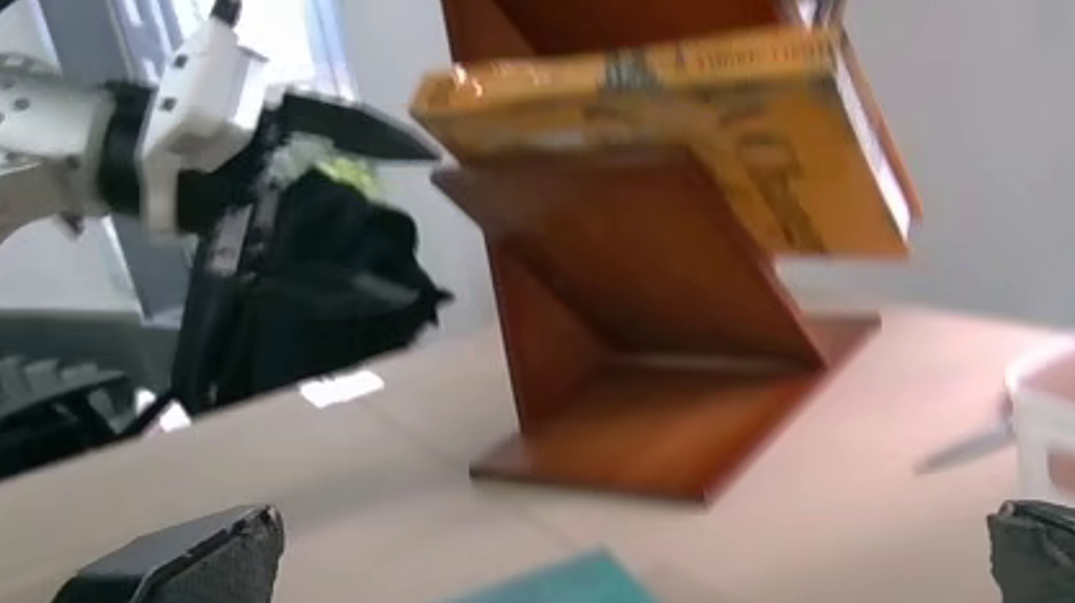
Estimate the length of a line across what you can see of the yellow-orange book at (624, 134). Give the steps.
Actual size ≈ 22.1 cm
Endpoints: (426, 128), (889, 143)
Size in the image = √((889 - 426)² + (143 - 128)²) = 463 px
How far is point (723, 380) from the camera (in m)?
0.666
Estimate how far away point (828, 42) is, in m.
0.383
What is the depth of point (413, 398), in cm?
77.8
